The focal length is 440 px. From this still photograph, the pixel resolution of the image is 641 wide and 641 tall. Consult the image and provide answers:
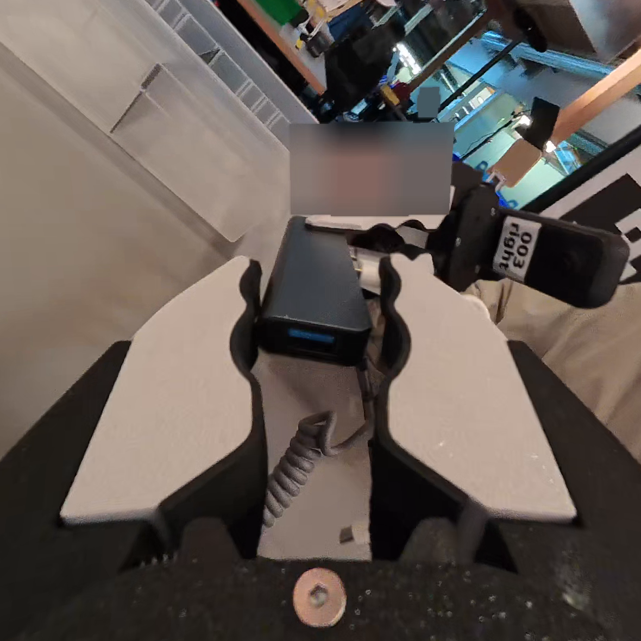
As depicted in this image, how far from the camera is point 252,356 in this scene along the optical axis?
0.107 metres

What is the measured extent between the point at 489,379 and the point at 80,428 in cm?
7.3

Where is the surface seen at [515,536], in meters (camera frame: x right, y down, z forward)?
(0.026, 0.029, 0.060)

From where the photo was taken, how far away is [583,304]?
0.797 ft

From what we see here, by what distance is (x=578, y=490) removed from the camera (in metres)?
0.065

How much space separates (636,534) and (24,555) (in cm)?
8.1

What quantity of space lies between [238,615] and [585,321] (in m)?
0.482

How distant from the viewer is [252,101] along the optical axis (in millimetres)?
504

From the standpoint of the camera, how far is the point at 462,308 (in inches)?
3.98

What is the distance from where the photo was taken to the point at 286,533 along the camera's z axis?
0.849ft

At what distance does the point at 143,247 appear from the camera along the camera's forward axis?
12.02 inches

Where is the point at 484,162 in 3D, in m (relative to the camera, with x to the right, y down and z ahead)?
(1.785, -1.728, 4.601)

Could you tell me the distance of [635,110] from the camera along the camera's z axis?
169.83 inches

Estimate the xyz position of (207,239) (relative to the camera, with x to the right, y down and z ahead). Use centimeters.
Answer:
(-9.7, -7.2, 37.6)

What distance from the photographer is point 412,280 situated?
0.364ft

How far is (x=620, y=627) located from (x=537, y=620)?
0.011 m
